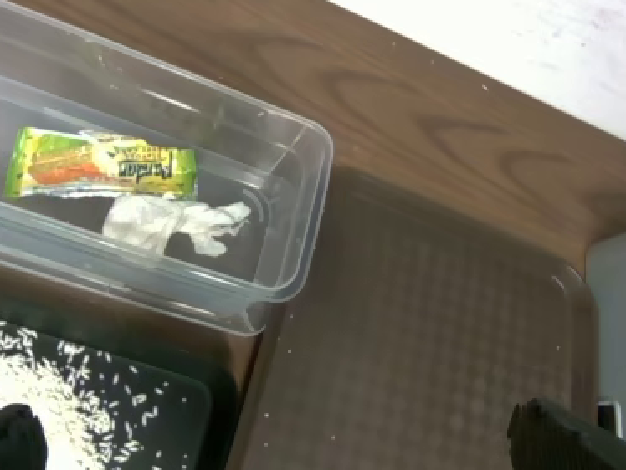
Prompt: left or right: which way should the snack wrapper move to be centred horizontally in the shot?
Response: right

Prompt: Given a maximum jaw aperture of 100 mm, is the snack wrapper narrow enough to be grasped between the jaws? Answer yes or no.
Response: yes

